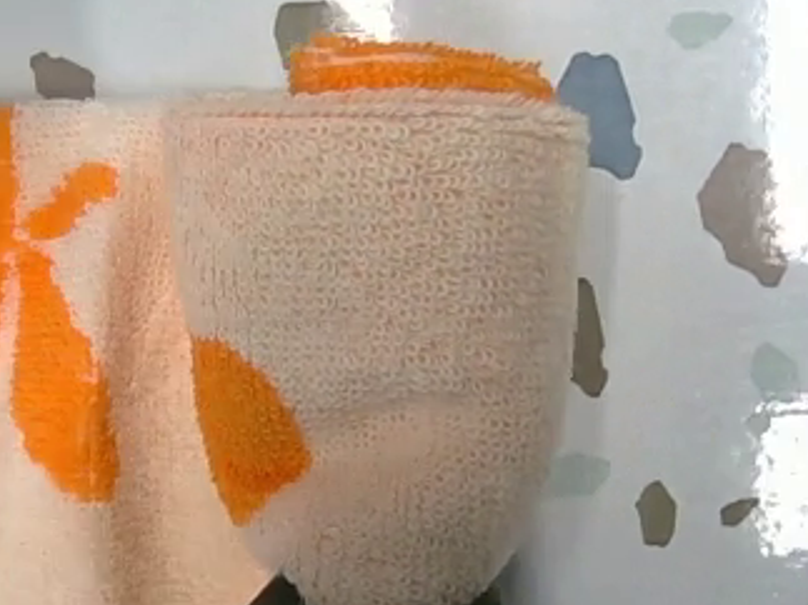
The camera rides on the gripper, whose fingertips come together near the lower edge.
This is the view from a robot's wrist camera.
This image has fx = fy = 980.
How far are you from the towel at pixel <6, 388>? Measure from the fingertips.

2.6 in in a straight line.

